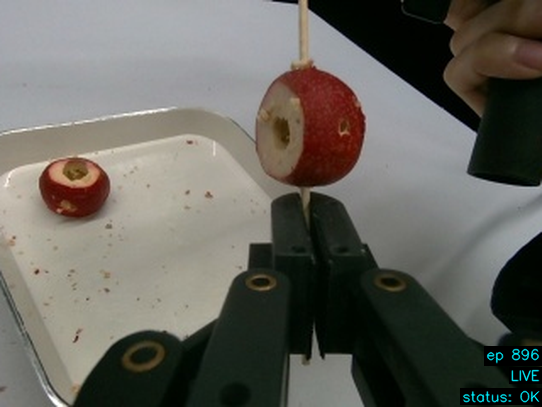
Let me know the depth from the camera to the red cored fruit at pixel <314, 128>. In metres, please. 0.084 m.
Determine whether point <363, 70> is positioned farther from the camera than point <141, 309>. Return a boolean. True
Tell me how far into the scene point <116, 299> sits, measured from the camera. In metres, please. 0.153 m.
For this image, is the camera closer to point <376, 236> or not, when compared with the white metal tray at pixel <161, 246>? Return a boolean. False
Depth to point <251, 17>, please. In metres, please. 0.456 m.
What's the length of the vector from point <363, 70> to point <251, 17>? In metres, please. 0.154 m.
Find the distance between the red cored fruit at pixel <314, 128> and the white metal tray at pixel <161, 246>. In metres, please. 0.120 m.
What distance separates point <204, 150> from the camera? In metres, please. 0.241 m.
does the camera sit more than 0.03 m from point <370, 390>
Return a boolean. True
